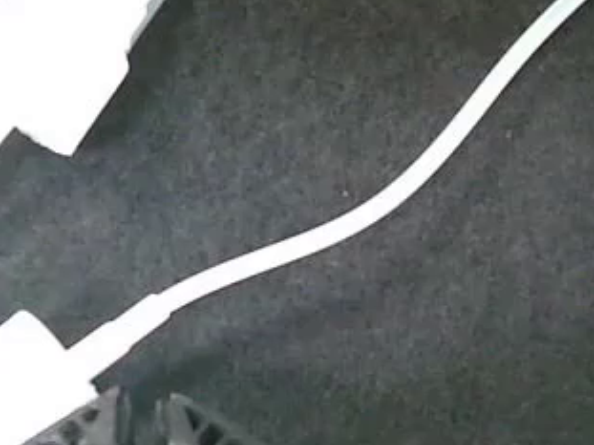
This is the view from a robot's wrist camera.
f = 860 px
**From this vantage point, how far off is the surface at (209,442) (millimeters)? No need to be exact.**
Somewhere near 114 mm.

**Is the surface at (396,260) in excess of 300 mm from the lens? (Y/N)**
N

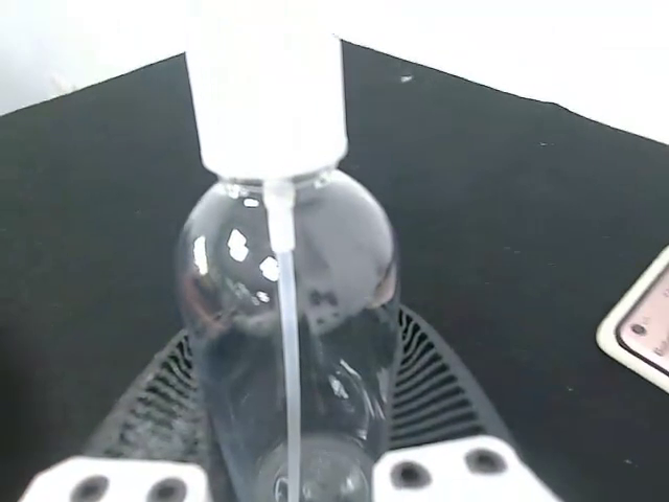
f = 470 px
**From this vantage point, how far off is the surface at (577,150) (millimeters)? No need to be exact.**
Somewhere near 265 mm.

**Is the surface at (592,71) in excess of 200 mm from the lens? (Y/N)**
Y

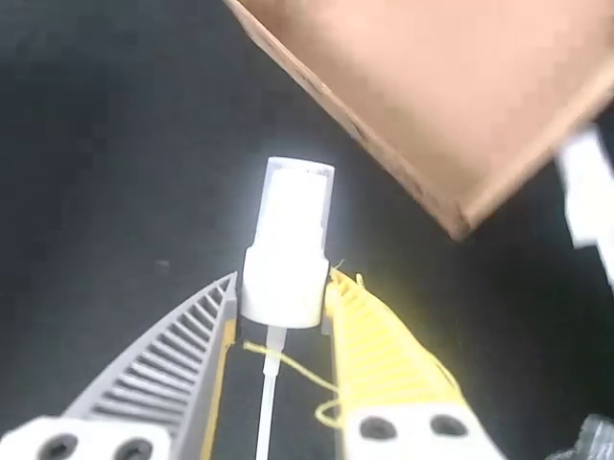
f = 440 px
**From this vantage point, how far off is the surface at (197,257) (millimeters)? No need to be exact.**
Somewhere near 255 mm.

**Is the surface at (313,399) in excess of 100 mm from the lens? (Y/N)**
Y

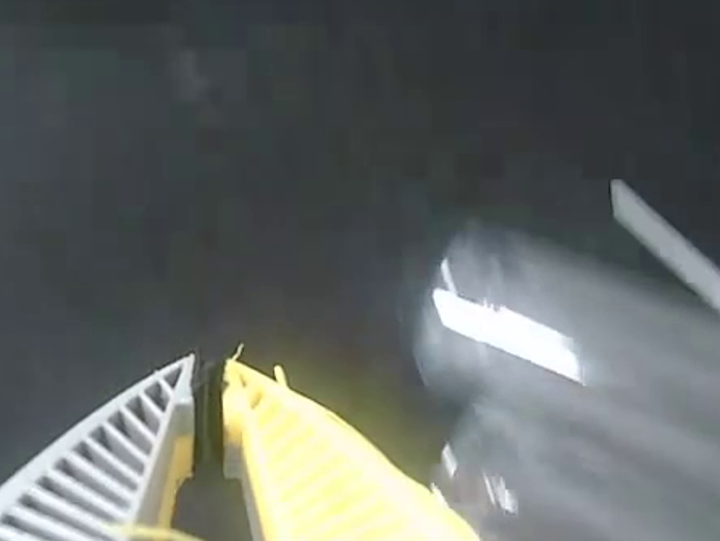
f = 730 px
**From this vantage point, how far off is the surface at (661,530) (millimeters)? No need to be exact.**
Somewhere near 191 mm.

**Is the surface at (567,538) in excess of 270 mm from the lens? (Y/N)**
N

